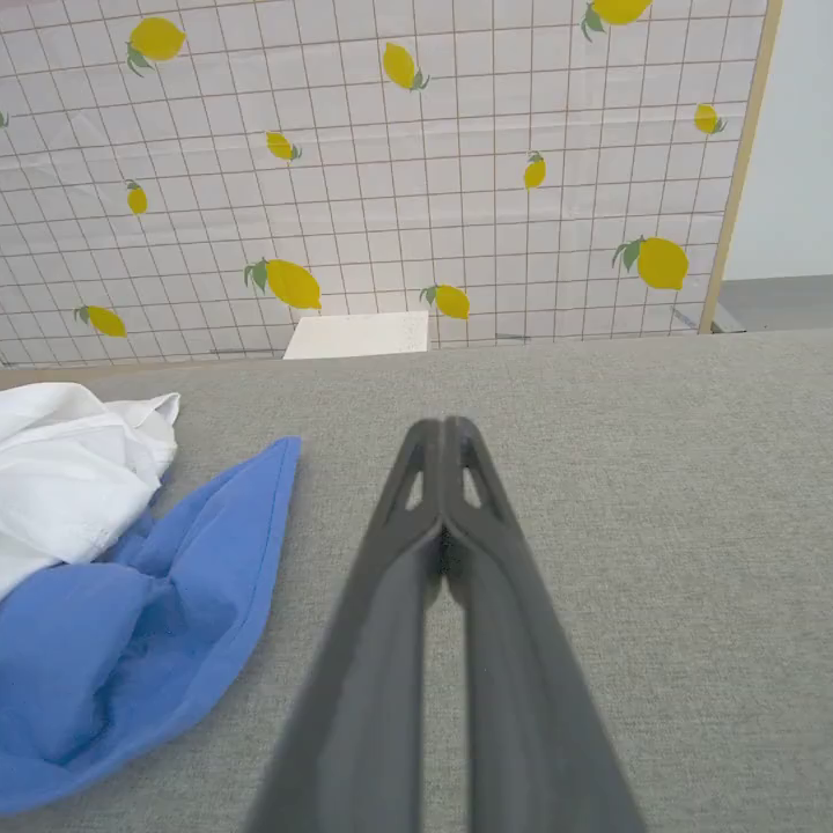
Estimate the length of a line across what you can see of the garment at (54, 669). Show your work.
Physical size ≈ 7.3 cm
Edges: (13, 593), (109, 773)
Apparent size = sqrt((109 - 13)^2 + (773 - 593)^2) = 204 px
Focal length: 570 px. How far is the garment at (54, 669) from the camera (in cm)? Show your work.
Depth = focal length * physical size / apparent size = 570 * 7.3 / 204 = 20.4 cm
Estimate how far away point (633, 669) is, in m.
0.215
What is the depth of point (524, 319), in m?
0.959
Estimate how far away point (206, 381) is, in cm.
43.0
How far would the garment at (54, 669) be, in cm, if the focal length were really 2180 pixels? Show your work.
Depth = focal length * physical size / apparent size = 2180 * 7.3 / 204 = 78.0 cm
